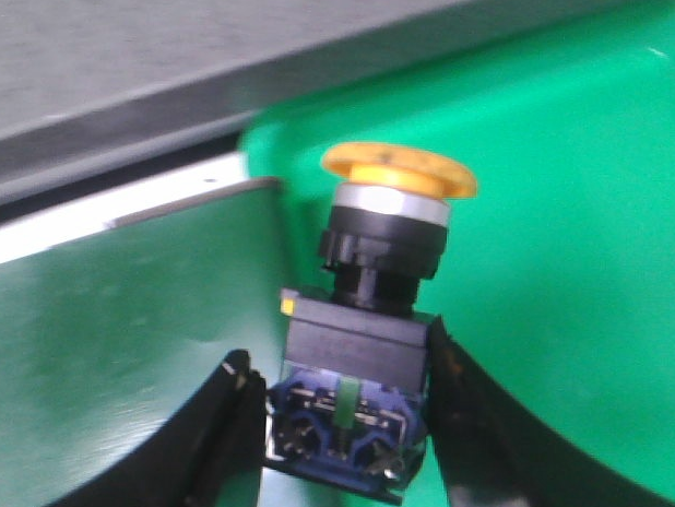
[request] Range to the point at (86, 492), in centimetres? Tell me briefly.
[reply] The range from the camera to the point at (86, 492) is 6.3cm.
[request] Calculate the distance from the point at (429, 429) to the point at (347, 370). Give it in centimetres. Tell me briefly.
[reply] The point at (429, 429) and the point at (347, 370) are 2.4cm apart.
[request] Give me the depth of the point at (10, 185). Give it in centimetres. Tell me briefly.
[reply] Looking through the camera, the point at (10, 185) is about 27.2cm away.
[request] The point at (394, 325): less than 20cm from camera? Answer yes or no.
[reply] yes
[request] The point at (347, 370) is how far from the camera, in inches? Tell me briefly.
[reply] From the lens, the point at (347, 370) is about 4.0in away.
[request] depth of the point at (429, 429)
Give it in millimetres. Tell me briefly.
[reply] From where the picture was taken, the point at (429, 429) is about 80mm away.
